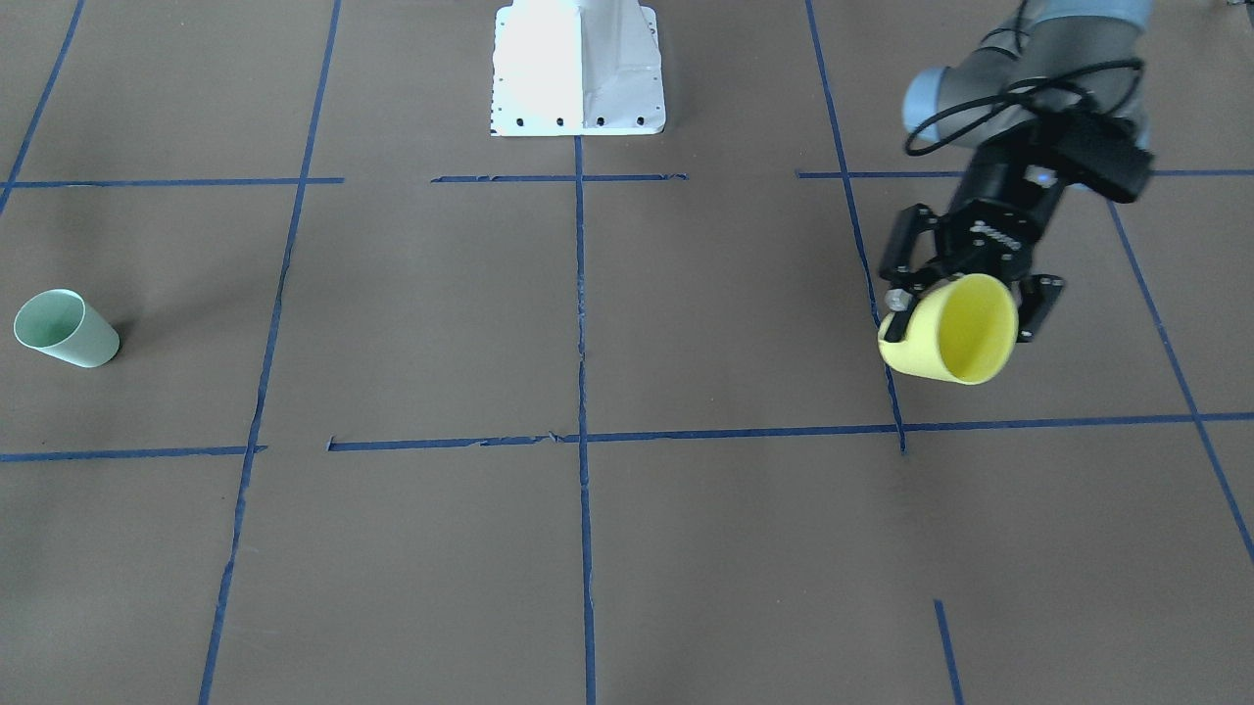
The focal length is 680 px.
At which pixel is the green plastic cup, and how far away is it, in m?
(67, 326), 0.822 m
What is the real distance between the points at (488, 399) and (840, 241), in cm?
54.1
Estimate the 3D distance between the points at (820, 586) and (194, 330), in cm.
84.3
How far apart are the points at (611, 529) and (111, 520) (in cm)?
57.4
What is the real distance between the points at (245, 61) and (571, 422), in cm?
79.1
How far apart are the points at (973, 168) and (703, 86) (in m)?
0.64
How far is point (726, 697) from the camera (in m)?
0.72
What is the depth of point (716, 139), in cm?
103.6
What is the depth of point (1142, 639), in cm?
76.6
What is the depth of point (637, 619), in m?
0.75
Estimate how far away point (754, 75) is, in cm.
109.8
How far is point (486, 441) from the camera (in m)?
0.82
